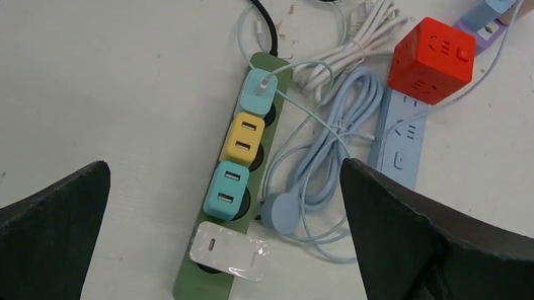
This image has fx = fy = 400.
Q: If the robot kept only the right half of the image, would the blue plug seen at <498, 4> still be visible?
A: Yes.
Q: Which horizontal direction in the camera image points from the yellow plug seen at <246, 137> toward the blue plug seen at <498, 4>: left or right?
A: Right.
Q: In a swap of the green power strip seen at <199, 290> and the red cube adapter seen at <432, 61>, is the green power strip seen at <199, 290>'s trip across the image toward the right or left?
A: Right.
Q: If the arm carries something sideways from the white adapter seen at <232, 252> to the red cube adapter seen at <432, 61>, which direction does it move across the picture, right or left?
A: Right.
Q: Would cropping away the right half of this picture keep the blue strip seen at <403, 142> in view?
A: No.
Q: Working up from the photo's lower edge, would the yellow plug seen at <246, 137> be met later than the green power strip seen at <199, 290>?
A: Yes.
